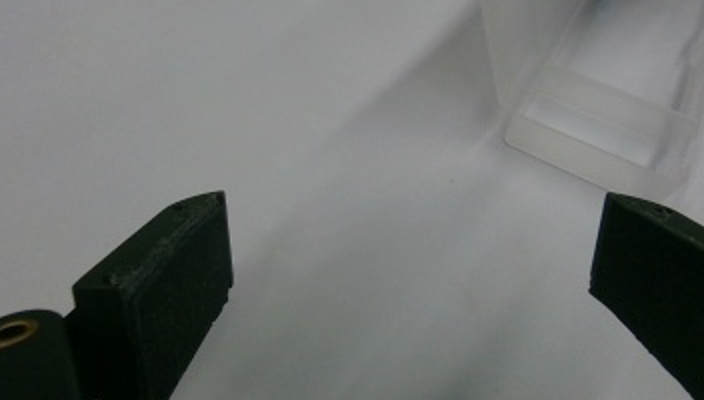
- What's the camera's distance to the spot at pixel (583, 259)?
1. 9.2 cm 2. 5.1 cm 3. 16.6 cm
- 3
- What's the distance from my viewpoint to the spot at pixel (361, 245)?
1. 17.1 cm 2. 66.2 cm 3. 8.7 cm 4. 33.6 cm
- 1
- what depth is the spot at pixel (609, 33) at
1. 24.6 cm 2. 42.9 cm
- 1
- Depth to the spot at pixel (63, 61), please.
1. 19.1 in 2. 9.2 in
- 2
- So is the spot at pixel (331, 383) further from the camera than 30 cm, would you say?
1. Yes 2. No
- 2
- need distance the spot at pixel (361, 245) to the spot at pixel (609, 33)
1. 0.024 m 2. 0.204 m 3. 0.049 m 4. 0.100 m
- 2
